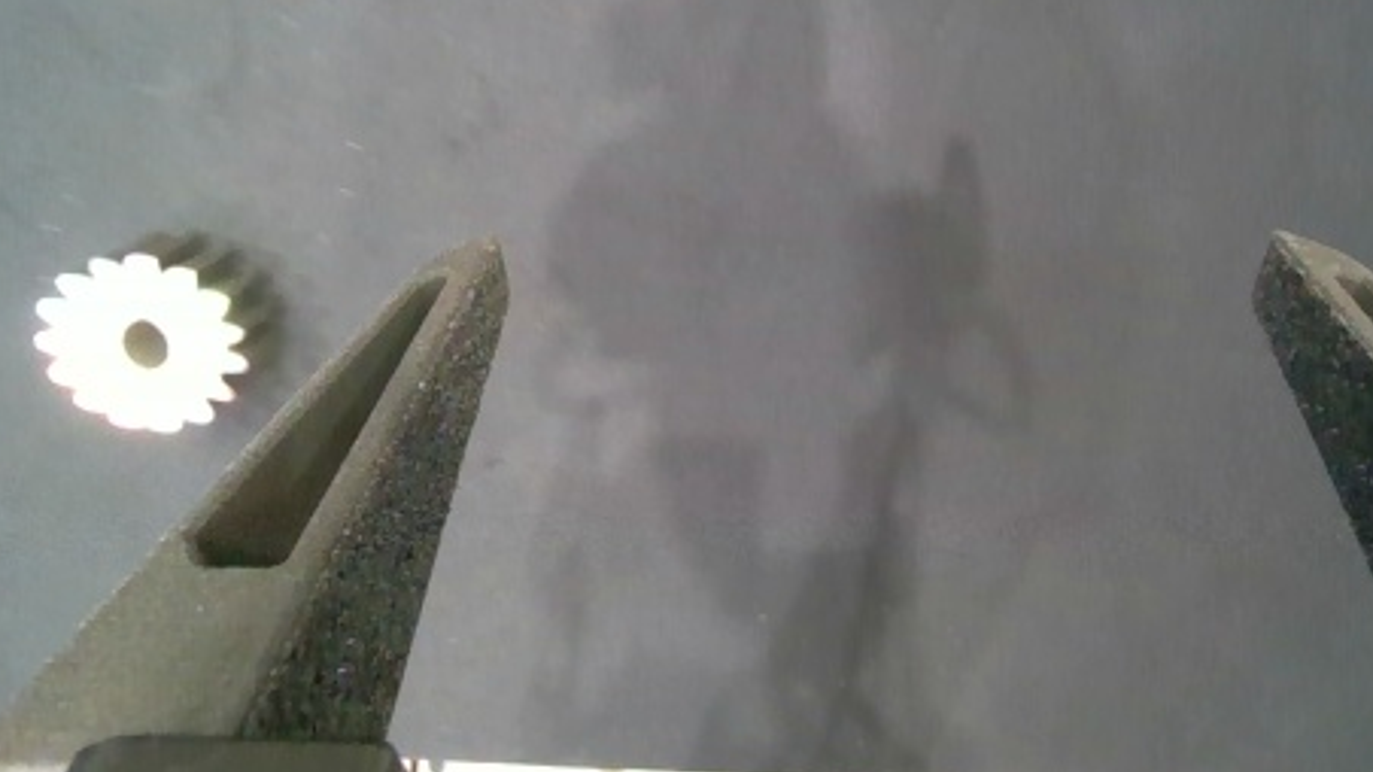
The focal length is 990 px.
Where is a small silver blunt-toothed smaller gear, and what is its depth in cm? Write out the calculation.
Location: (153, 320)
Edges: (125, 253), (194, 425)
Size in the image = √((194 - 125)² + (425 - 253)²) = 185 px
True size ≈ 5.2 cm
Distance from the camera = focal length · true size / size in the image = 990 · 5.2 / 185 = 27.8 cm
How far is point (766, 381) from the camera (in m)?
0.32
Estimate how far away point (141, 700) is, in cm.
6.5
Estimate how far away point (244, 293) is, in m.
0.29
